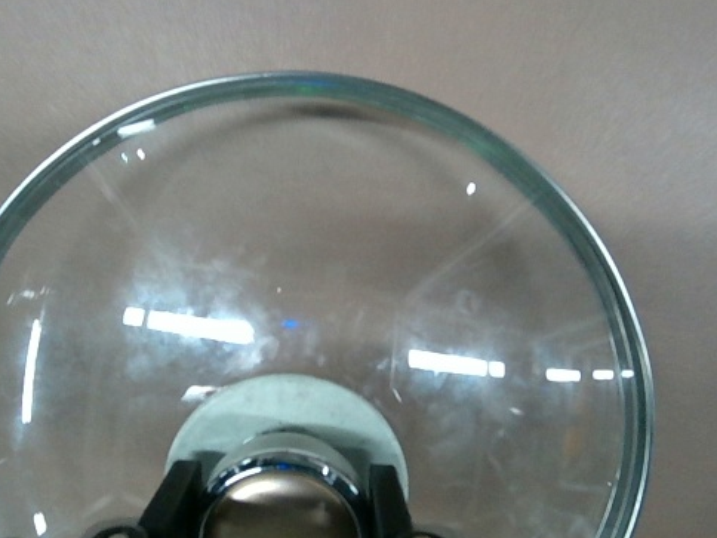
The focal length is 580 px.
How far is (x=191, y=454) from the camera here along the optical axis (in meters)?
0.149

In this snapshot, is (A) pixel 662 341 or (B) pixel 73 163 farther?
(A) pixel 662 341

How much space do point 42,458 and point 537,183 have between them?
0.211 metres

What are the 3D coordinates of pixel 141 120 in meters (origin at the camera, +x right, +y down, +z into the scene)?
(-0.072, -0.049, 0.187)

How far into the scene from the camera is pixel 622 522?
179 mm

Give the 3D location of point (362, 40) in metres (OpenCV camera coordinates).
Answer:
(0.001, -0.082, 0.211)

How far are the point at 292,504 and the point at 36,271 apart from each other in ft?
0.458

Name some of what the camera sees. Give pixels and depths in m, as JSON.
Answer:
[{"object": "copper-topped knob", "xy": [276, 535], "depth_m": 0.124}]

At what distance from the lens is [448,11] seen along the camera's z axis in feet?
0.689

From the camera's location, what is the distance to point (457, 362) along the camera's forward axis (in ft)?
0.694

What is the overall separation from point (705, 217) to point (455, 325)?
10.4 cm

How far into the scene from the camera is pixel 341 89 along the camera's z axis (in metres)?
0.185

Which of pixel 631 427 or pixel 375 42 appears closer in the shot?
pixel 631 427

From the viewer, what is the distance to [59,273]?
0.668ft

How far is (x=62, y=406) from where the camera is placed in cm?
21.1

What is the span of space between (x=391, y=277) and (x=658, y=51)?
124 mm

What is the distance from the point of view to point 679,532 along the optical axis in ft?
0.816

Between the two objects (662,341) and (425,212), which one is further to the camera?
(662,341)
